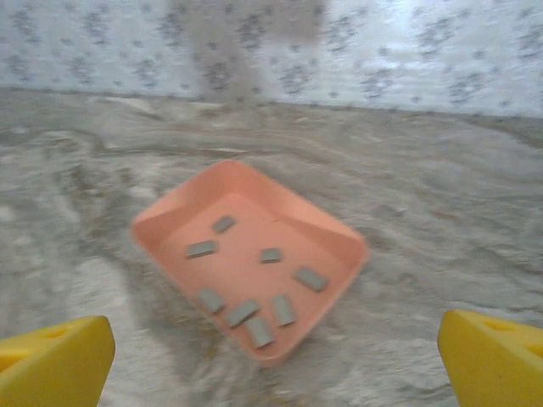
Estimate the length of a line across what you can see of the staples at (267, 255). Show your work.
True size ≈ 2.1 cm
Opposite edges: (259, 256), (281, 254)
Size in the image = √((281 - 259)² + (256 - 254)²) = 22 px
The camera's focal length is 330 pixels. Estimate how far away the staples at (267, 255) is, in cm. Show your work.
Depth = focal length · true size / size in the image = 330 · 2.1 / 22 = 31.5 cm
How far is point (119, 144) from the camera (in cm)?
44.8
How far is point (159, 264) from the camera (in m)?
0.295
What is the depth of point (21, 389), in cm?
6.3
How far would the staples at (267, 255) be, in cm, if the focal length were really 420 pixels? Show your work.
Depth = focal length · true size / size in the image = 420 · 2.1 / 22 = 40.1 cm
